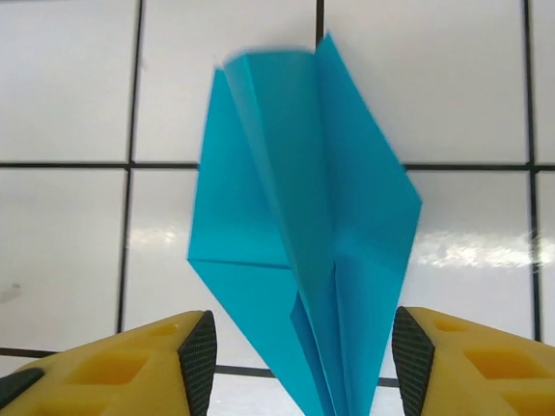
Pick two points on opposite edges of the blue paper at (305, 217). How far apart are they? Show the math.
True span ≈ 16.6 cm
Edges: (282, 384), (331, 39)
Span in the image = √((331 − 282)² + (384 − 39)²) = 348 px
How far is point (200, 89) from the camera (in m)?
0.20
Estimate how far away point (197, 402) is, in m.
0.08
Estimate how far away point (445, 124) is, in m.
0.18
